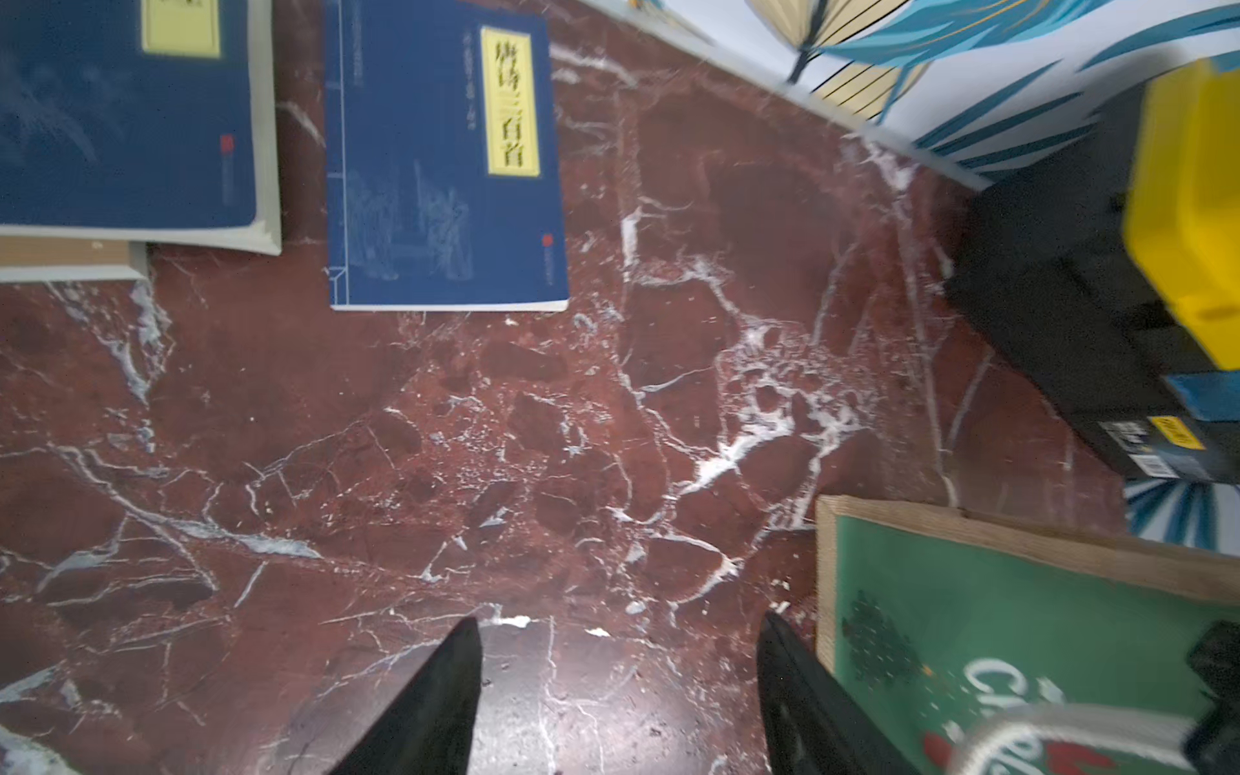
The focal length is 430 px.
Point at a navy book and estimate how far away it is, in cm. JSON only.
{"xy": [445, 205], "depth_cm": 25.7}
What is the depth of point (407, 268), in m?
0.246
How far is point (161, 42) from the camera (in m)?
0.200
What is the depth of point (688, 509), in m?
0.302
